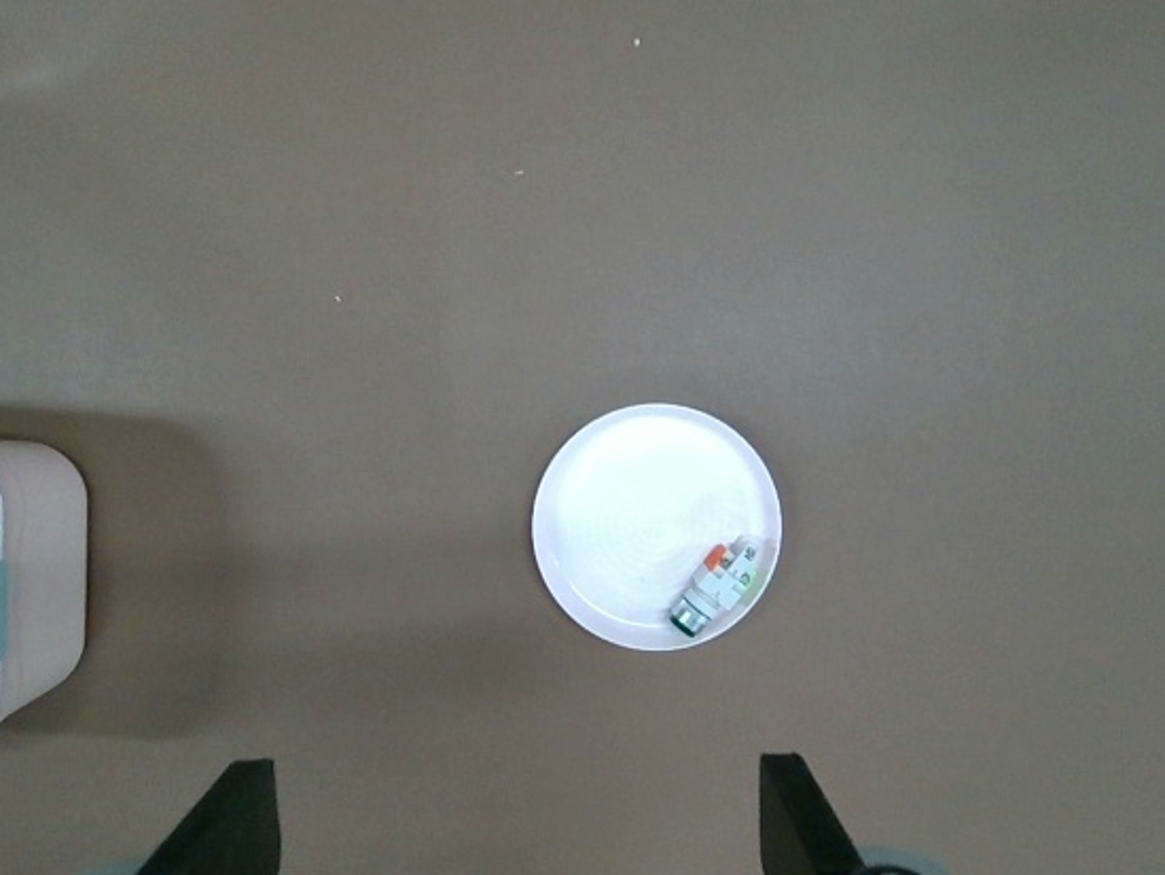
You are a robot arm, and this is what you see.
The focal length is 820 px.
Tell me if the white plate would slide into a 0.3m opening without touching the sides.
Yep.
Find the distance between the white plate and the camera. Answer in m.
0.616m.
